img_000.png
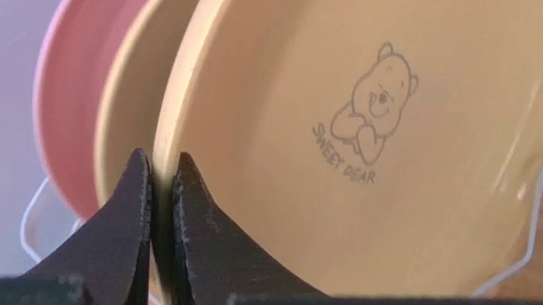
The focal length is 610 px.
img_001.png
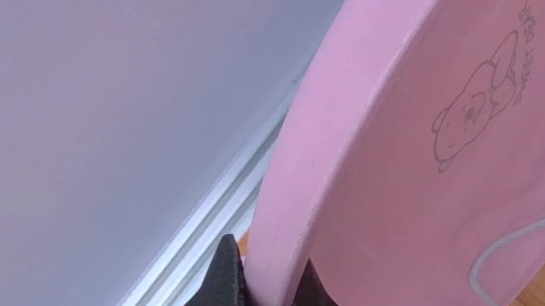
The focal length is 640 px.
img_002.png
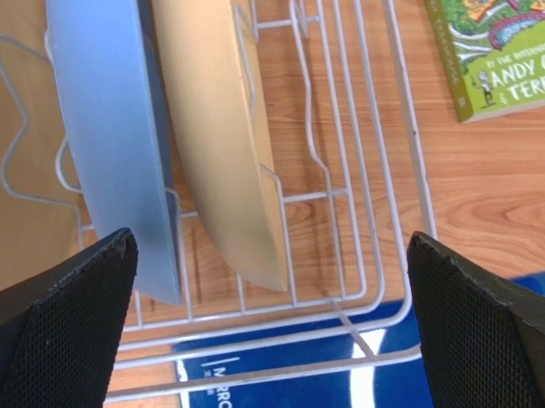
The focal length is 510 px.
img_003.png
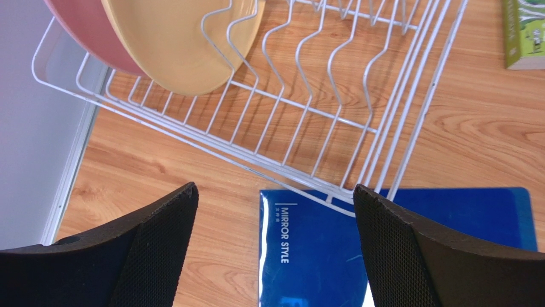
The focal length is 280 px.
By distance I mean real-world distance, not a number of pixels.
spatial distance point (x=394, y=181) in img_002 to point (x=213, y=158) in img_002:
215mm
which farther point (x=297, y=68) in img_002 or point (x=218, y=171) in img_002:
Point (x=297, y=68) in img_002
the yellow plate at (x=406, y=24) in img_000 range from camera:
183mm
